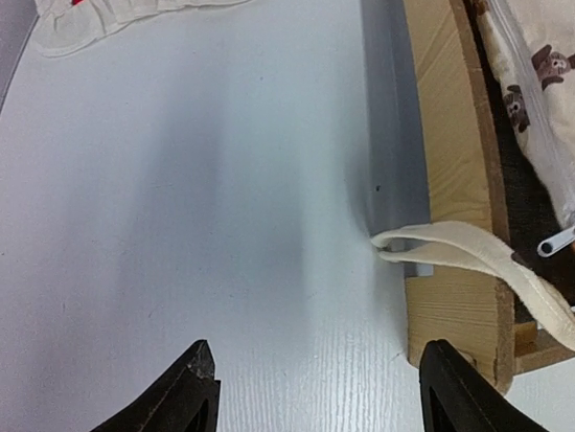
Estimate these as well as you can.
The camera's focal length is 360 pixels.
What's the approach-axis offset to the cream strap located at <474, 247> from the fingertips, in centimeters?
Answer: 4.9
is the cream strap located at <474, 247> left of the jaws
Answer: Nope.
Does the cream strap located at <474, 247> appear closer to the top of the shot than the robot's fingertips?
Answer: Yep.
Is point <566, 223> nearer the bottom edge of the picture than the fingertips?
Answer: Nope.
